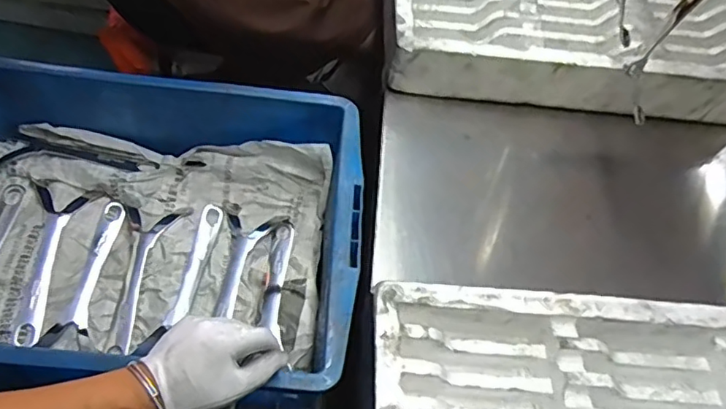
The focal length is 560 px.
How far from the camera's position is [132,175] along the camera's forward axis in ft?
2.254

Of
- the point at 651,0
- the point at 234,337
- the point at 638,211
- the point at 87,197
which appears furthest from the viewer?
the point at 651,0

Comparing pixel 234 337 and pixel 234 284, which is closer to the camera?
pixel 234 337

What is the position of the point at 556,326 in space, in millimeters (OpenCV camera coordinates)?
(188, 120, 581)

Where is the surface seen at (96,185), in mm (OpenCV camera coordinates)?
(-335, -25, 674)

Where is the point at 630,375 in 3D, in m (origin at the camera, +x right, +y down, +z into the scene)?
(0.271, 0.175, 0.610)

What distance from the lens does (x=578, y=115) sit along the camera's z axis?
869 millimetres

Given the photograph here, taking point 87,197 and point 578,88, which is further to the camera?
point 578,88

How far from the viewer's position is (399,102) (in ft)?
2.672

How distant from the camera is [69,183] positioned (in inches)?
26.32

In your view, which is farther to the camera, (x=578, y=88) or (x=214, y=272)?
(x=578, y=88)

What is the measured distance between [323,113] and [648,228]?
0.447 meters

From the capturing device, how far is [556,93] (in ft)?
2.674

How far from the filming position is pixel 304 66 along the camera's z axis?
3.119 ft

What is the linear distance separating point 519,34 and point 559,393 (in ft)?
1.566

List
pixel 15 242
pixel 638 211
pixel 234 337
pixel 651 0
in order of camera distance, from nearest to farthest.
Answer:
pixel 234 337 < pixel 15 242 < pixel 638 211 < pixel 651 0

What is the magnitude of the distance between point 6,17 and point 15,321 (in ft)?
4.144

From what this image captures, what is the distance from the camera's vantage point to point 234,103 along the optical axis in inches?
26.79

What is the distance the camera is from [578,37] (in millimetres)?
845

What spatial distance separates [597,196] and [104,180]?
2.120 ft

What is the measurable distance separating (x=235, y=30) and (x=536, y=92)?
453mm

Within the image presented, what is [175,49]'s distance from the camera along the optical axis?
1.013m

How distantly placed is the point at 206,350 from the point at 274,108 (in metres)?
0.347
